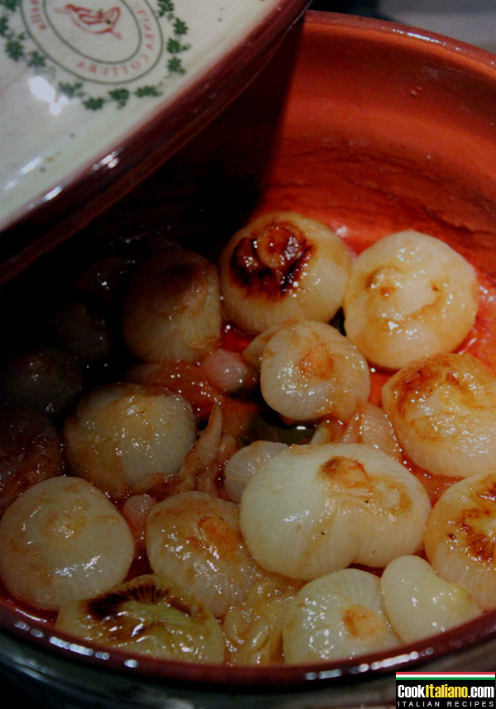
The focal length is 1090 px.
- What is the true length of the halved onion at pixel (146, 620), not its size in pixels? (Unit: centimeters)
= 4.8
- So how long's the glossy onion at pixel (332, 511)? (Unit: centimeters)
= 6.0
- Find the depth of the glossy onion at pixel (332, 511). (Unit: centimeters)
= 34.3
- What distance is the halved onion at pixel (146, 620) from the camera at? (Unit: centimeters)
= 32.1
